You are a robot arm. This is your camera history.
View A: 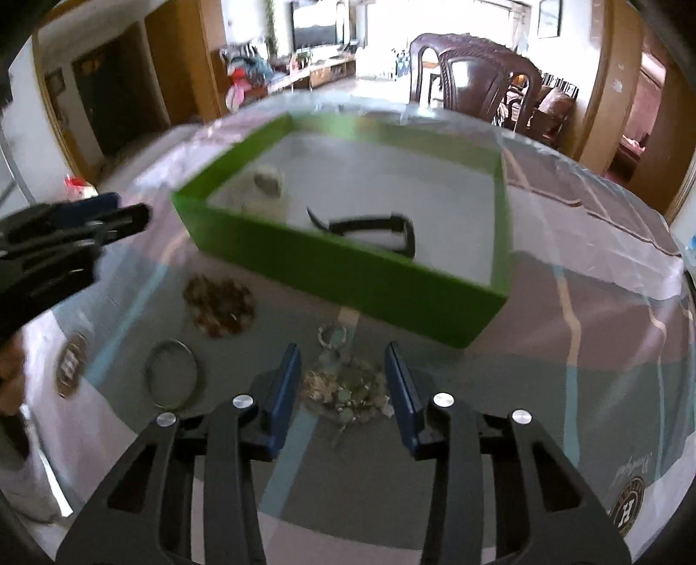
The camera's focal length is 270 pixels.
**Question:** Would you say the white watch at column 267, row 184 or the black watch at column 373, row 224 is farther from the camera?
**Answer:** the white watch

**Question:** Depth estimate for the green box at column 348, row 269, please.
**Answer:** 6.6 inches

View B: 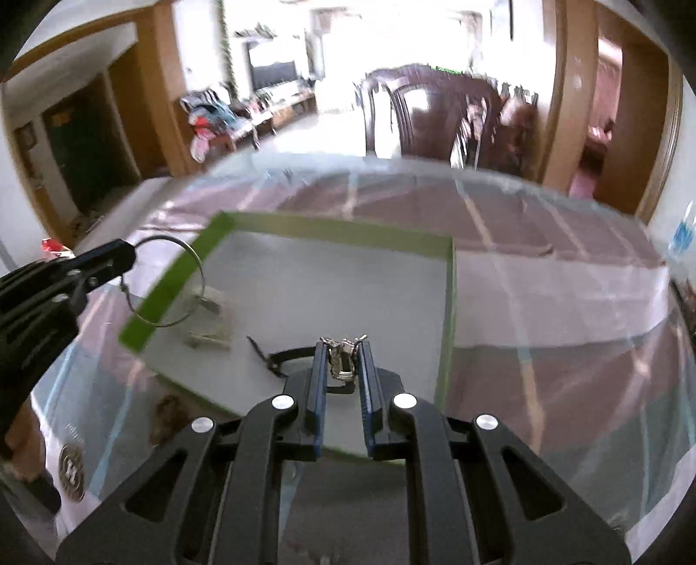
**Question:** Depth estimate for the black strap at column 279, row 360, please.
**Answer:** 9.0 inches

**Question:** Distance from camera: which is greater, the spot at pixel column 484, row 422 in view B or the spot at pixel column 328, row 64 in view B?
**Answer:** the spot at pixel column 328, row 64 in view B

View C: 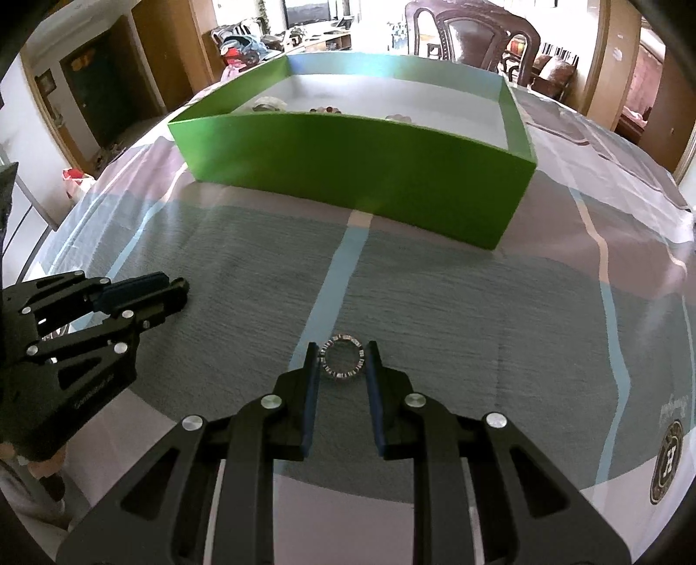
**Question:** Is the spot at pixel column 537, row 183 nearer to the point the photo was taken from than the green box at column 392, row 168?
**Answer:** no

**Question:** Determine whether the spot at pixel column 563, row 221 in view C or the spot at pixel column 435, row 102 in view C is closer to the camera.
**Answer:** the spot at pixel column 563, row 221 in view C

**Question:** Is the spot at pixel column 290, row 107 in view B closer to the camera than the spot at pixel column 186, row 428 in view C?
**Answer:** no

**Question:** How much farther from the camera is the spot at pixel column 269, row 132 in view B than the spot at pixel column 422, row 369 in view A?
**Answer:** 120.3 inches

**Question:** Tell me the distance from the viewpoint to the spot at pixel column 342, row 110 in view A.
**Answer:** 19.0 inches

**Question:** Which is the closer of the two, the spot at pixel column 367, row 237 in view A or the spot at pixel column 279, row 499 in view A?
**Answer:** the spot at pixel column 279, row 499 in view A

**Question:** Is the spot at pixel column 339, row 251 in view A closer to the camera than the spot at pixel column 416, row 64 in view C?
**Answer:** yes

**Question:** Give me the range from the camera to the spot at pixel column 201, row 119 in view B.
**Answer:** 85.7 inches

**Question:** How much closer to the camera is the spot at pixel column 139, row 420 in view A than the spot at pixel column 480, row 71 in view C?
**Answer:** 1.7 inches

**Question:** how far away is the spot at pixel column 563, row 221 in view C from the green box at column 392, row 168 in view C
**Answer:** 6.5 inches

